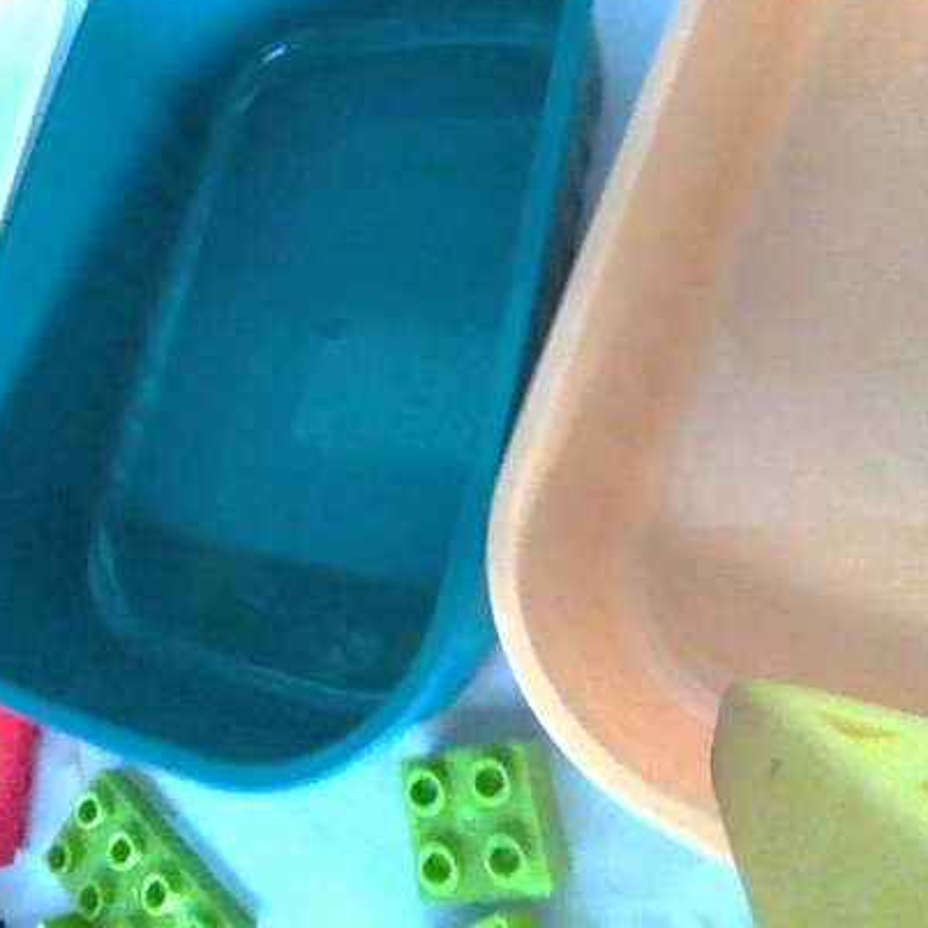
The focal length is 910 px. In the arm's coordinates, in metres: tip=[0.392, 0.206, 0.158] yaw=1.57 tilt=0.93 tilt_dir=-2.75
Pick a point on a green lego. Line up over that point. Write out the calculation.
Green lego: pixel (485, 818)
Spot straight below the gripper: (558, 735)
Offset right in the picture ≈ -0.030 m
Offset up in the picture ≈ -0.017 m
Picture right, in the arm's axes = (cos(yaw), sin(yaw)) = (cos(1.57), sin(1.57)) = (0.001, 1.000)
Picture up, in the arm's axes = (-sin(yaw), cos(yaw)) = (-1.000, 0.001)
Move = offset right × picture right + offset up × picture up = -0.030 × (0.001, 1.000) + (-0.017) × (-1.000, 0.001) = (0.017, -0.030) m
Goal = tip + move = (0.392, 0.206) + (0.017, -0.030) = (0.409, 0.176) m
Length of the move = √(0.017² + (-0.030)²) = 0.034 m
Lined up before the move (within 0.02 m)? 0.034 ≥ 0.02, so no
